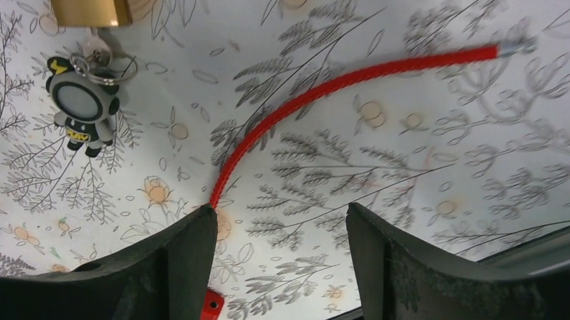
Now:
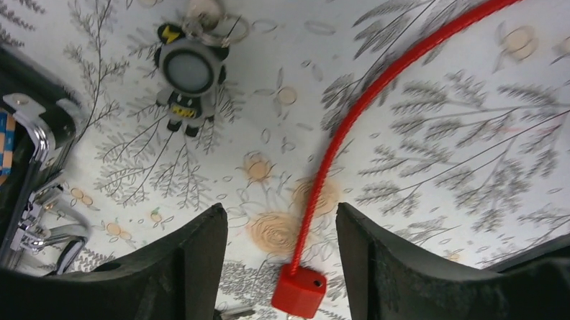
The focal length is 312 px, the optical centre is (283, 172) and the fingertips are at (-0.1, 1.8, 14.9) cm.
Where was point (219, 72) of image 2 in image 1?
[109, 105]
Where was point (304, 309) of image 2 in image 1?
out of view
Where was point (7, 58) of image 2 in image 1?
out of view
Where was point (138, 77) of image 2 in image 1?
[43, 95]
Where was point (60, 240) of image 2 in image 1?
out of view
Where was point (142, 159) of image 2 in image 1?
[49, 170]
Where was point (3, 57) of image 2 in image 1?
out of view
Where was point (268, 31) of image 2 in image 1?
[160, 73]
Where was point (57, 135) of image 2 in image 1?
out of view
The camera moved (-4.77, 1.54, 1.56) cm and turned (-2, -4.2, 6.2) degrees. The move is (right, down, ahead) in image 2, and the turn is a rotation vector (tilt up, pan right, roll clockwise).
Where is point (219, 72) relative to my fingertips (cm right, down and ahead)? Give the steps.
Same point in image 1: (109, 105)
Lens distortion: small
Without the rotation = (109, 105) rotated by (2, 4.2, -6.2) degrees = (130, 114)
Disparity in x = 130 - 219 = -89 px
Pixels from centre = 130 - 283 = -153 px
Depth = (focal length * move right - pixels from centre * move ahead) / disparity = (312 * (-4.77) - (-153) * 1.56) / (-89) = (-1488.24 - (-238.68)) / (-89) = -1249.56 / (-89) = 14.0 cm
Right of the camera = (x - centre x) * depth / focal length = (219 - 283) * 14.0 / 312 = -2.9 cm
Down from the camera = (y - centre y) * depth / focal length = (72 - 172) * 14.0 / 312 = -4.5 cm
From the fingertips = (right, down, depth) - fingertips = (-2.9, -4.5, 14.0) - (-0.1, 1.8, 14.9) = (-2.8, -6.3, -0.9) cm
Between the fingers? no
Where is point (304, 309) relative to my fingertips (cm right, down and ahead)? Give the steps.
Same point in image 1: out of view, so can't triangulate
Depth: about 21.7 cm
Right of the camera = (x - centre x) * depth / focal length = (304 - 283) * 21.7 / 312 = 1.5 cm
Down from the camera = (y - centre y) * depth / focal length = (309 - 172) * 21.7 / 312 = 9.5 cm
From the fingertips = (right, down, depth) - fingertips = (1.5, 9.5, 21.7) - (-0.1, 1.8, 14.9) = (1.6, 7.7, 6.8) cm
Between the fingers? no
